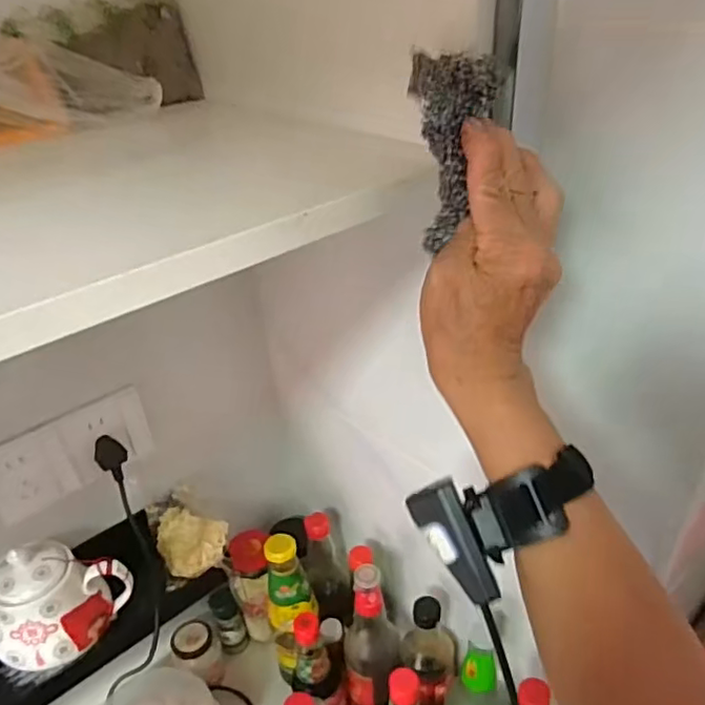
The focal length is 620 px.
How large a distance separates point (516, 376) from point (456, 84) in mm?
150

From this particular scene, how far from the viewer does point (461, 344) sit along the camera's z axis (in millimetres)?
314

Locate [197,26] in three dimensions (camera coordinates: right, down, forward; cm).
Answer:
(-13.5, -28.0, 58.2)

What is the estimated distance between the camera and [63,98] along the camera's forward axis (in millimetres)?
503

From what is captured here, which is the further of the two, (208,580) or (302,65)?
(208,580)

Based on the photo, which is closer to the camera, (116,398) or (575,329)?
(575,329)

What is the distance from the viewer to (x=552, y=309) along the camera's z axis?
445 millimetres

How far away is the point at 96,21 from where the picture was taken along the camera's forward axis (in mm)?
531

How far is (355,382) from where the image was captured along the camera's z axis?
27.83 inches

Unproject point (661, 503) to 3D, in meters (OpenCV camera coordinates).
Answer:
(0.223, 0.110, 0.433)

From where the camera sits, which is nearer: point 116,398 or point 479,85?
point 479,85

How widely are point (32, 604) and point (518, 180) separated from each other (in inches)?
22.18

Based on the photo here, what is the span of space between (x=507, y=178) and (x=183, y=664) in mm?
764

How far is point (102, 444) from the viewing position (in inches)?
26.41

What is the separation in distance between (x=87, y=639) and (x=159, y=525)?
0.154 metres

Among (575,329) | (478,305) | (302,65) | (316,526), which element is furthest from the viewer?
(316,526)

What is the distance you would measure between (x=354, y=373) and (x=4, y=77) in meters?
0.401

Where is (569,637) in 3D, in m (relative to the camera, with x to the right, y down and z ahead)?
(0.100, 0.131, 0.269)

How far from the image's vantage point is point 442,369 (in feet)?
1.064

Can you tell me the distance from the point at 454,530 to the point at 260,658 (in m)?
0.698

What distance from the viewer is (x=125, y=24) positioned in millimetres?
537

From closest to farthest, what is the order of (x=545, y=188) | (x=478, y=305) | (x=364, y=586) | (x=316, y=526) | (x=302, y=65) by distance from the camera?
(x=478, y=305) → (x=545, y=188) → (x=302, y=65) → (x=364, y=586) → (x=316, y=526)

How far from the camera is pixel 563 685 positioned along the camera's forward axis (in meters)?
0.271
